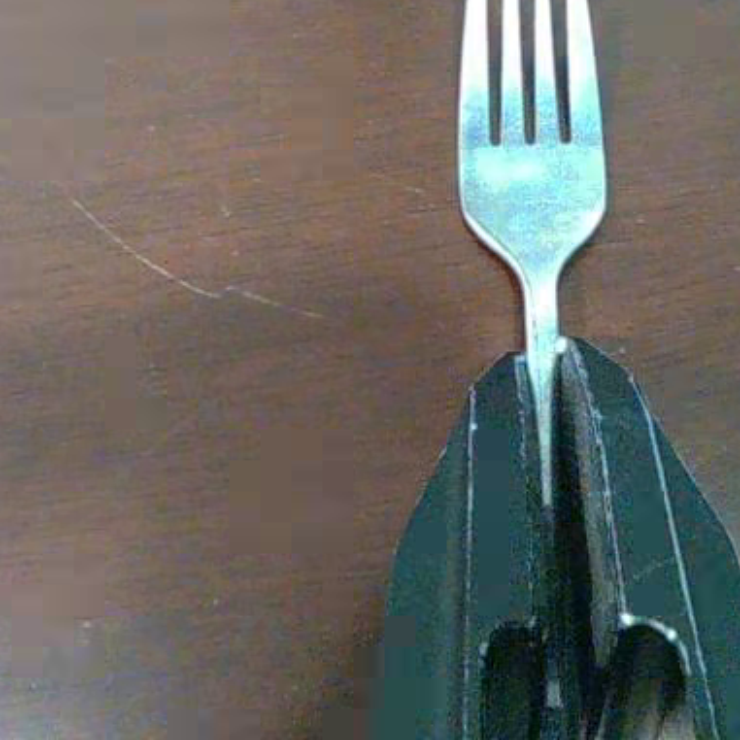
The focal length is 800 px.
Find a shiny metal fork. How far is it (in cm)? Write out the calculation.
Position in the image: (531, 195)
Edges: (465, 216), (601, 216)
Size in pixels = 601 - 465 = 136 px
Actual size ≈ 2.0 cm
Distance from the camera = focal length · actual size / size in pixels = 800 · 2.0 / 136 = 11.8 cm
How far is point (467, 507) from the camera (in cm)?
7.5
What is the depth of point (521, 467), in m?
0.079
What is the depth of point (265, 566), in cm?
10.6
